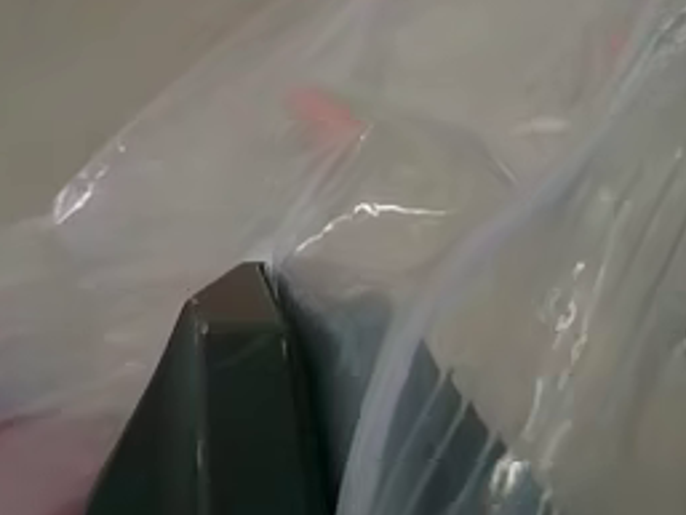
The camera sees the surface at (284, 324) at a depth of 8.1 cm.
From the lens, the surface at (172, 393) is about 7.4 cm away.
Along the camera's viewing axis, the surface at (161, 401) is 7.4 cm out.
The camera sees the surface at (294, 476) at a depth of 6.7 cm.
